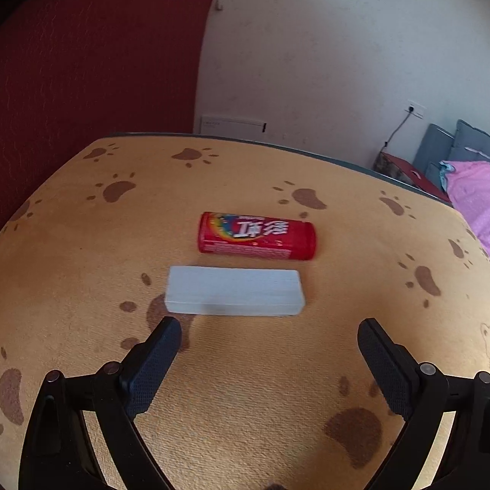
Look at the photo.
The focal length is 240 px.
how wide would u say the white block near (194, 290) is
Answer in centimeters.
3.1 centimeters
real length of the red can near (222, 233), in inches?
3.5 inches
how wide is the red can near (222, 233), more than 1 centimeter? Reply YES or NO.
YES
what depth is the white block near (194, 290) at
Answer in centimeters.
14.3 centimeters
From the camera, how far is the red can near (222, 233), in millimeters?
166 millimeters
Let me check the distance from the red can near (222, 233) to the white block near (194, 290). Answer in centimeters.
4.6 centimeters
